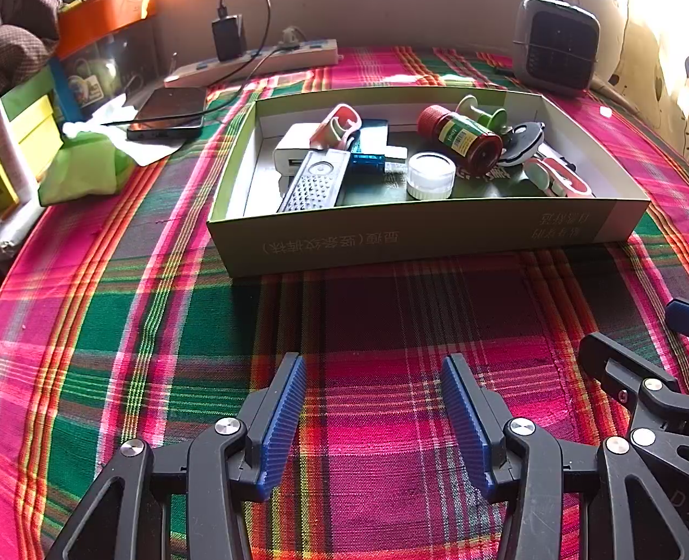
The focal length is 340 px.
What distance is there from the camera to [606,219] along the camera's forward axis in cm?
14.2

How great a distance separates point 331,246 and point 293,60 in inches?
14.59

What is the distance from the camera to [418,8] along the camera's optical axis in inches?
16.71

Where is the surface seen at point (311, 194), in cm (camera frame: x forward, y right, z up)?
(15.6, -1.6, 4.1)

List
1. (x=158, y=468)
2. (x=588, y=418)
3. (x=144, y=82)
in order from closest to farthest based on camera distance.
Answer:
1. (x=158, y=468)
2. (x=588, y=418)
3. (x=144, y=82)

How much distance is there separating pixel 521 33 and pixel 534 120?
189 mm

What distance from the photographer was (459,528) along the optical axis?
0.280 ft

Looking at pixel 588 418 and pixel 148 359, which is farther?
pixel 148 359

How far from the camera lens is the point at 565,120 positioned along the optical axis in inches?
7.82

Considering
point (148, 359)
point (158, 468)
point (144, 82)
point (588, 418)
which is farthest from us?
point (144, 82)

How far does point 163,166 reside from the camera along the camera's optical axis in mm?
242

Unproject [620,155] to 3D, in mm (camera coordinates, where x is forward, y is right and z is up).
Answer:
(232, 271, 125)

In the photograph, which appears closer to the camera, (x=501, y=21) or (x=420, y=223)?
(x=420, y=223)

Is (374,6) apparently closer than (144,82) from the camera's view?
Yes

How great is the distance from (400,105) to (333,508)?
0.840 ft

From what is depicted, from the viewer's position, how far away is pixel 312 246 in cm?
14.5

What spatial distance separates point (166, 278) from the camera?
16.4 cm

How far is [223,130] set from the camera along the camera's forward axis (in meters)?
0.266

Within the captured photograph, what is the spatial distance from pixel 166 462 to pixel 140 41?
0.683m

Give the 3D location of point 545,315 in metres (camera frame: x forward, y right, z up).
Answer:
(0.135, 0.092, -0.017)

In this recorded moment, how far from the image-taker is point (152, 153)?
22.9 cm

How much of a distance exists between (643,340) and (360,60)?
1.525ft

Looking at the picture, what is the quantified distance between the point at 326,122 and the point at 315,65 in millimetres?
281
